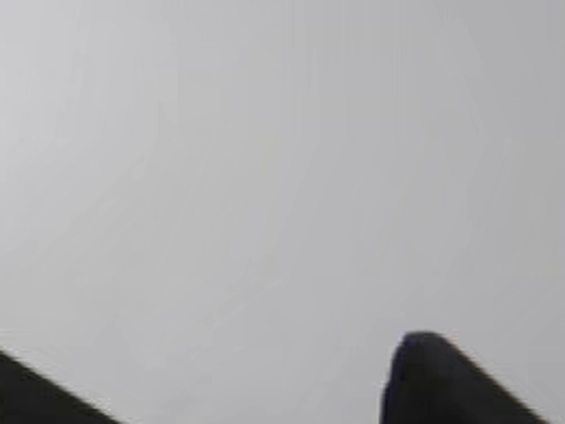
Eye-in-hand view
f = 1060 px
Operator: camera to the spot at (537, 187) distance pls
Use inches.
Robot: 13.1 in
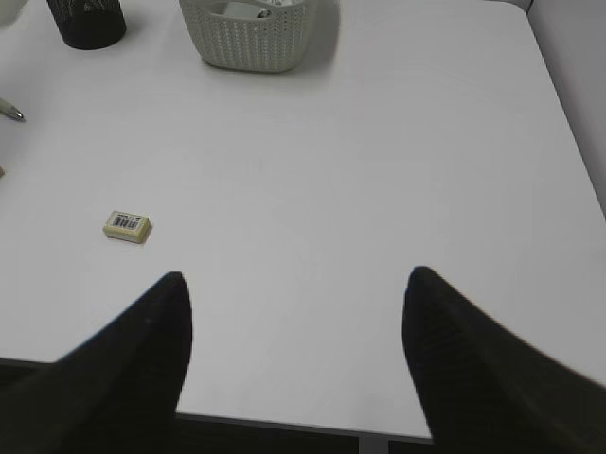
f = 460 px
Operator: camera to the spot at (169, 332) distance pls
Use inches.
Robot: 4.0 in
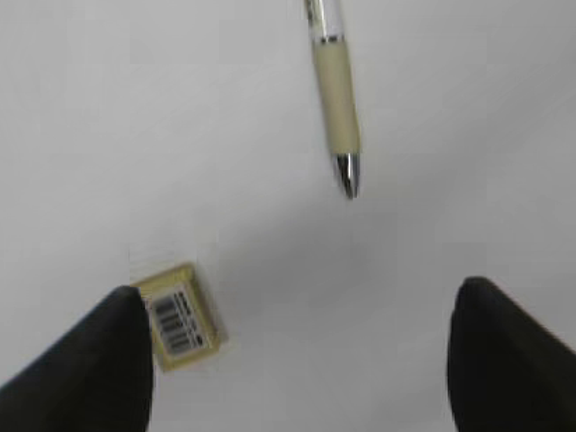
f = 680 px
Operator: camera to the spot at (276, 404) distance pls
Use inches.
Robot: 10.1 in
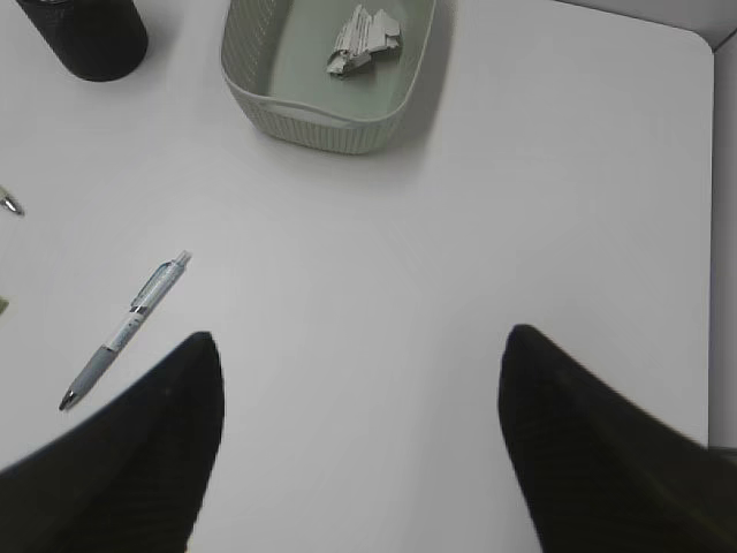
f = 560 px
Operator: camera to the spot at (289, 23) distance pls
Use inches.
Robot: 20.4 in
